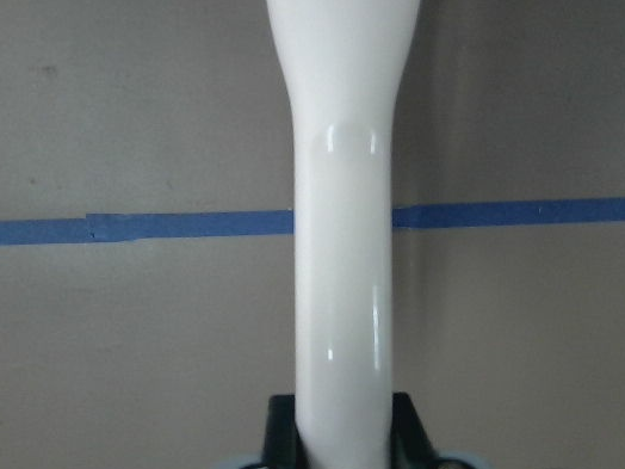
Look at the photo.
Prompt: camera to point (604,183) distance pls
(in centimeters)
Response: Depth: 21.2 cm.

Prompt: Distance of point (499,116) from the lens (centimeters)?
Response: Approximately 19.9 cm.

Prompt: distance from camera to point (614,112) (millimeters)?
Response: 202 mm.

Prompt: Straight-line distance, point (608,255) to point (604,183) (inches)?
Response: Best guess: 1.2 in.

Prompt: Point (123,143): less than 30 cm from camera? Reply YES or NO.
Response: YES.

